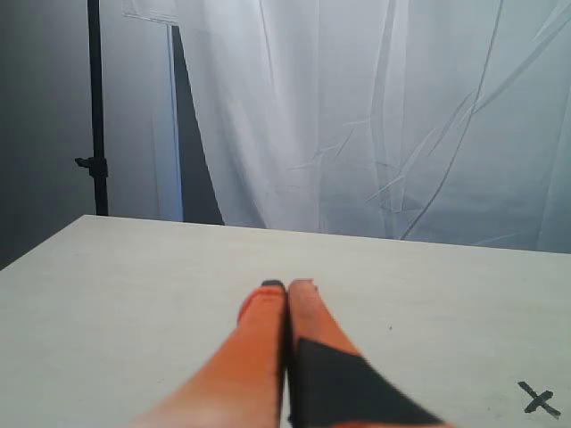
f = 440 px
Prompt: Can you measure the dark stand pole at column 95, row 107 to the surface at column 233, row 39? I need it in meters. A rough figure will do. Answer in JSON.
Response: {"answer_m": 0.27}

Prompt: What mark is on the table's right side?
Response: a dark X

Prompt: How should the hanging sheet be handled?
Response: gently, to avoid tearing it

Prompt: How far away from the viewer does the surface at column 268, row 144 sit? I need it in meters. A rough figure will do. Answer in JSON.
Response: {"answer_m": 0.84}

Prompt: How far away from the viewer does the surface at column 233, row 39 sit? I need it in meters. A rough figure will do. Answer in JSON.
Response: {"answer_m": 0.78}

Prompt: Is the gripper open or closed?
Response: closed or nearly closed

